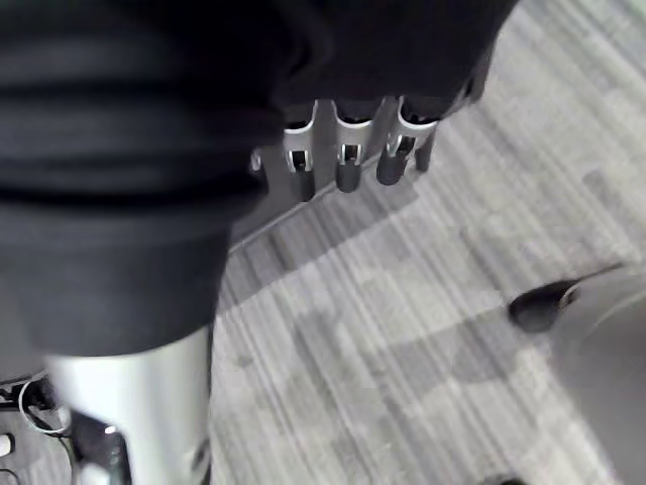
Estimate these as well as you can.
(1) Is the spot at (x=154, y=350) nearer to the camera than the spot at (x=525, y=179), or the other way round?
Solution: Closer: the spot at (x=154, y=350)
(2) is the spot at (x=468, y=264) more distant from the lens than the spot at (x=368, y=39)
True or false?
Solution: True.
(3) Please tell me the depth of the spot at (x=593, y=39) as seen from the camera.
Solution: The spot at (x=593, y=39) sits about 555 mm away.
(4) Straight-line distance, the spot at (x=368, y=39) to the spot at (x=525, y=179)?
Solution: Best guess: 635 mm.
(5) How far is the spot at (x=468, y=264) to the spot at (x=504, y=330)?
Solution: 129 mm
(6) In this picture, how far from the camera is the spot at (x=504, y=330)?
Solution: Around 538 mm.
